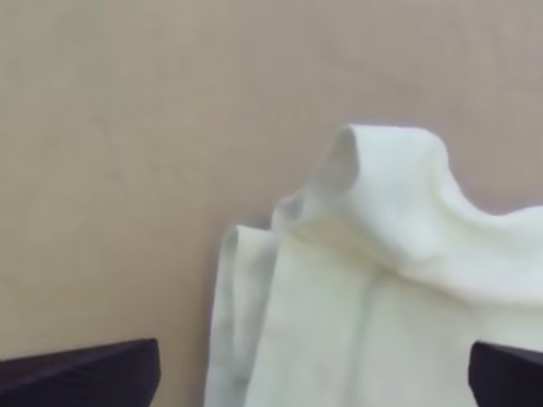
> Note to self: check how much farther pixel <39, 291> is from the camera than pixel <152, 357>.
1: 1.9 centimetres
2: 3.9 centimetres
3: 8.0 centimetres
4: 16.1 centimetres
3
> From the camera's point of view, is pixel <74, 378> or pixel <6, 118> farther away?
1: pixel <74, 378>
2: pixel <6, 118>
2
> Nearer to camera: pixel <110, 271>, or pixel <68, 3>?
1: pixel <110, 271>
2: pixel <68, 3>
1
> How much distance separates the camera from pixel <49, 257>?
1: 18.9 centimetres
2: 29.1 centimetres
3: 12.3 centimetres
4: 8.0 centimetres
1
